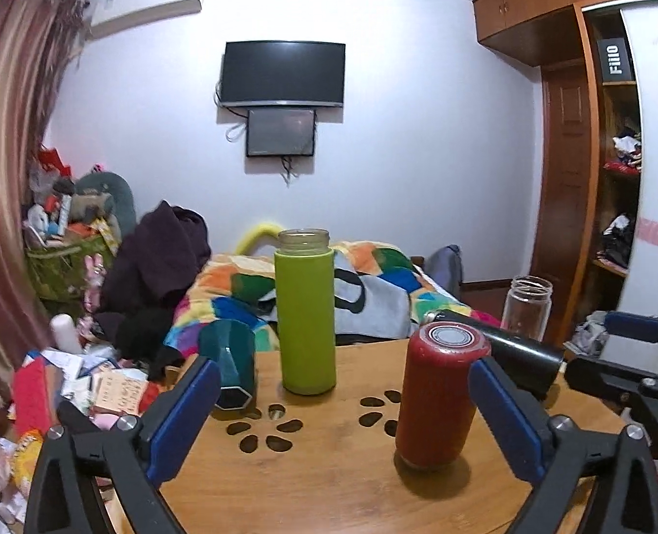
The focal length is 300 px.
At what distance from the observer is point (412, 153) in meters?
1.845

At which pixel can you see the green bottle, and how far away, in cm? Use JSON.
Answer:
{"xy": [305, 318], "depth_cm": 30.0}

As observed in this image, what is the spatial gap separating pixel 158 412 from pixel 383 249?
3.474ft

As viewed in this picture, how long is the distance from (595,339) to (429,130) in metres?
1.671

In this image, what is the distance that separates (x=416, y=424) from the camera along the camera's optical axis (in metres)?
0.187

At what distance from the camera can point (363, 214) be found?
1916 mm

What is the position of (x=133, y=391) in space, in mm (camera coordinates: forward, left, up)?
(539, 455, -281)

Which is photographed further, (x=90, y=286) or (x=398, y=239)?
(x=398, y=239)

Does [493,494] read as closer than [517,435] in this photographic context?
No

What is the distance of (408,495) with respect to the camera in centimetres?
18.2

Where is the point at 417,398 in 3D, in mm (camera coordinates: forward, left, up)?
(184, -59, -90)

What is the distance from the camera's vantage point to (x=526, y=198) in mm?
2136

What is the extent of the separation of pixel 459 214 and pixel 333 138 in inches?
41.93

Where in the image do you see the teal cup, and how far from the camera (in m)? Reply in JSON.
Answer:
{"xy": [229, 366], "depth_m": 0.287}

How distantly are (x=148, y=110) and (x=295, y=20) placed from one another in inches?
42.38

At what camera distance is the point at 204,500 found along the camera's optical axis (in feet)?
0.563

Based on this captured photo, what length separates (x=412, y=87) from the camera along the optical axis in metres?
1.697

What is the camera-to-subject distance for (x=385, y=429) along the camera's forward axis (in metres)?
0.265
